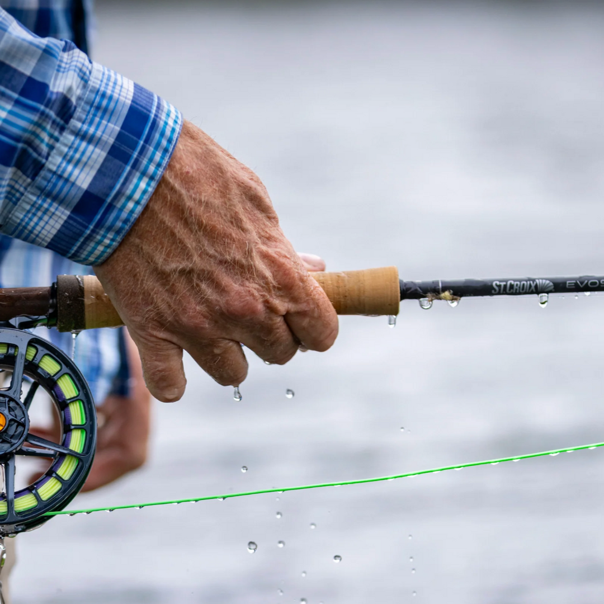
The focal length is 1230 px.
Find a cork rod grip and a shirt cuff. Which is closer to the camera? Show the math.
Cork rod grip: pixel (337, 288), depth ≈ 66.9 cm
Shirt cuff: pixel (98, 170), depth ≈ 60.0 cm
Comparison: 60.0 < 66.9
Answer: shirt cuff
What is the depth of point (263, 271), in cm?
62.7
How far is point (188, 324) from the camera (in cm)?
62.1
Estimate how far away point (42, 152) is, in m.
0.590
